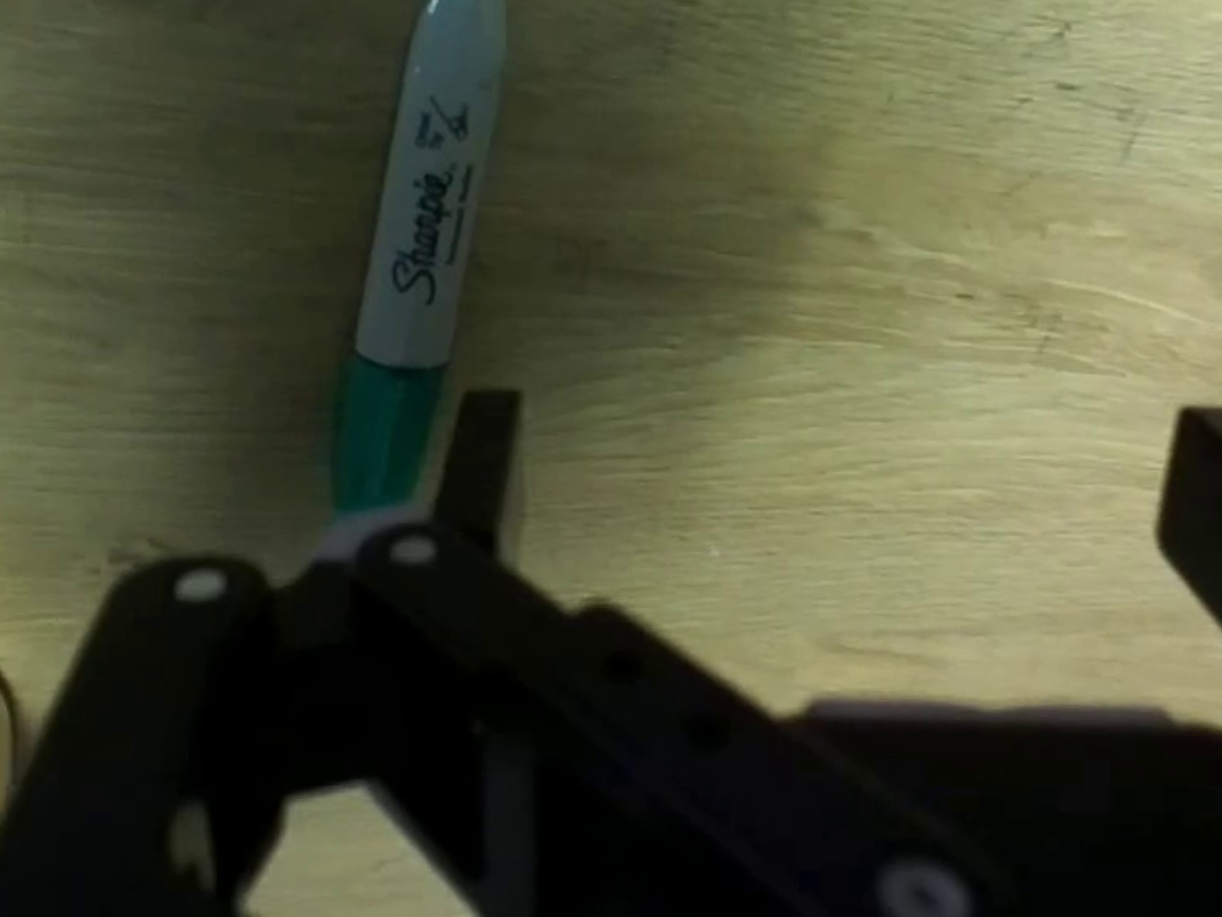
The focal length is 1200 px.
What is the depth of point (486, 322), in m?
0.291
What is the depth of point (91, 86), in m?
0.238
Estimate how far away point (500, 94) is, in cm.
25.7
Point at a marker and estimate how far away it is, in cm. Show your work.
Pixel: (434, 179)
Endpoints: (374, 240), (466, 258)
Span in the image = sqrt((466 - 374)^2 + (258 - 240)^2) = 94 px
Physical span ≈ 2.0 cm
Distance = focal length * physical span / span in the image = 1200 * 2.0 / 94 = 25.5 cm
